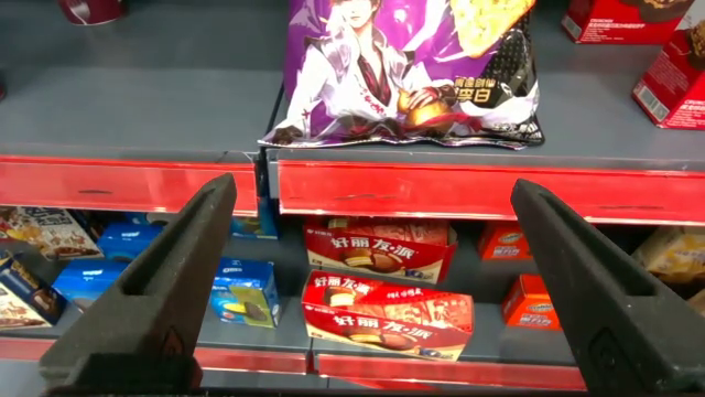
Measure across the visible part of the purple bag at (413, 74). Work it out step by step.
Real size ≈ 15.4 cm
Endpoints: (285, 74), (534, 74)
Apparent size = 534 - 285 = 249 px
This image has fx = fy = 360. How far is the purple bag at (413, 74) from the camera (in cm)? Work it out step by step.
Distance from the camera = focal length * real size / apparent size = 360 * 15.4 / 249 = 22.3 cm
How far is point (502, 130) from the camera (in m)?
0.235
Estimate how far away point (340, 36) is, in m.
0.204
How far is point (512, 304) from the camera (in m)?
0.542
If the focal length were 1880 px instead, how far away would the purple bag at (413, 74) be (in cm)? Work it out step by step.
Distance from the camera = focal length * real size / apparent size = 1880 * 15.4 / 249 = 116.3 cm
